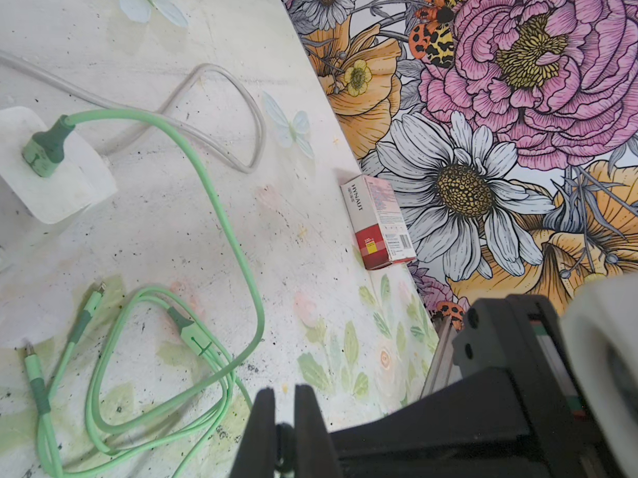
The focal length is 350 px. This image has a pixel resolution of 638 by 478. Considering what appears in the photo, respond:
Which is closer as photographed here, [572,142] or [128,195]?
[128,195]

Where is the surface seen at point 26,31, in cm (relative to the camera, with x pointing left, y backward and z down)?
(22.9, -24.4, -15.1)

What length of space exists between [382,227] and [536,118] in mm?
310

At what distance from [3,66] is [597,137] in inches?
28.49

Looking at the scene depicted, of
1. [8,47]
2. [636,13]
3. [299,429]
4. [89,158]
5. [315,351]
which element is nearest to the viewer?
[299,429]

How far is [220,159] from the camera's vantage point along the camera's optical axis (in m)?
0.369

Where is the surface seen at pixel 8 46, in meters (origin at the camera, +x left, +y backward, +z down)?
(0.230, -0.231, -0.133)

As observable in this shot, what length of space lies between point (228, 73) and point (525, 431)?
0.433 metres

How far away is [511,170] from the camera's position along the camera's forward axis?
2.053 feet

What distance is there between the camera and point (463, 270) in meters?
0.706

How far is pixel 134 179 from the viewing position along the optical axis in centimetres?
28.1

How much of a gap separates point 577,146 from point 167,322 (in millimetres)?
631

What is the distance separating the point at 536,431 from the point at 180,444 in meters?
0.225

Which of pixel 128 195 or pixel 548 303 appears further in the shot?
pixel 128 195

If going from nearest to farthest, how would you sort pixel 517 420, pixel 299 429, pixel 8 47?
pixel 299 429 → pixel 517 420 → pixel 8 47

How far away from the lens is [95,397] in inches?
8.50

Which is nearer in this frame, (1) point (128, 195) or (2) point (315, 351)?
(1) point (128, 195)

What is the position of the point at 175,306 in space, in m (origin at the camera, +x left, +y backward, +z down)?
(0.116, -0.278, 0.050)

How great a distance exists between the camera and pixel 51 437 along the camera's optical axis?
0.194m

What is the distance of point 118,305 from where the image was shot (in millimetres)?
243

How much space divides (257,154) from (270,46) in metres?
0.225

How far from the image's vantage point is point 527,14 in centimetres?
55.9

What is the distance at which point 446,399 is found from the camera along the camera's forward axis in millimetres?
130
